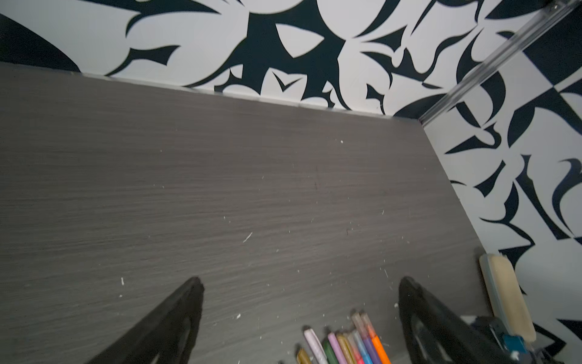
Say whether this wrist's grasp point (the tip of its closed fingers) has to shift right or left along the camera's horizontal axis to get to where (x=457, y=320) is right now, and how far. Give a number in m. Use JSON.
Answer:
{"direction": "right", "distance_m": 0.054}

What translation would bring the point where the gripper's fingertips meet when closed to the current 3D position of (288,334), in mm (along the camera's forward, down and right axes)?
(246, 200, -16)

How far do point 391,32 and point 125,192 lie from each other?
65.6cm

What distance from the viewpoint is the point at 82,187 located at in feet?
1.10

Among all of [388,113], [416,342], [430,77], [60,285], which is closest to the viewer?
[416,342]

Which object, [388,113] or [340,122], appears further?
[388,113]

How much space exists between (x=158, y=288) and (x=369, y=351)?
0.37m

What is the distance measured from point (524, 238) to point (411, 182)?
0.32 m

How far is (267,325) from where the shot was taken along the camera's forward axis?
1.099ft

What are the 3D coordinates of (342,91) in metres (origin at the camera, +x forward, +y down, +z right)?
(0.629, -0.238, 0.138)

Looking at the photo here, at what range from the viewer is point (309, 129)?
1.870 ft

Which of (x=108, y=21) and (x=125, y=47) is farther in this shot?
(x=125, y=47)

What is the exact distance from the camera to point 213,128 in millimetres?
467

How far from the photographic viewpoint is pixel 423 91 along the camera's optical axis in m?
0.70

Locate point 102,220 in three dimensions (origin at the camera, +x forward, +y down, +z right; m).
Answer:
(0.323, 0.070, -0.312)

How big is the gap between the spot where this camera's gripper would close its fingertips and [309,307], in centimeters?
32.7

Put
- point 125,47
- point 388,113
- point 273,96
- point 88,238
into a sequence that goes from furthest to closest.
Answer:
point 388,113
point 273,96
point 125,47
point 88,238

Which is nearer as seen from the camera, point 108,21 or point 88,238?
point 88,238

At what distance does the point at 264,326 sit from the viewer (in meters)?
0.33

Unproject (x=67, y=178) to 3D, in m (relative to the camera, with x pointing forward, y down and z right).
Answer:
(0.333, 0.007, -0.378)

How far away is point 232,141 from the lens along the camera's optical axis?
467 millimetres

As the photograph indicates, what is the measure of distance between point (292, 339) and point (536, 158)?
740mm

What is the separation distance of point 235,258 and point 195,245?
0.237ft

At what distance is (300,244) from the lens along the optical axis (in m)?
0.41

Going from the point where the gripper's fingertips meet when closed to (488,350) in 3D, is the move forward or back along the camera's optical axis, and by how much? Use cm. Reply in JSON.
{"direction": "back", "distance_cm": 3.7}

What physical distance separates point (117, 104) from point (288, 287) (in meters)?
0.48

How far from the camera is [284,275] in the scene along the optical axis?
1.239 feet
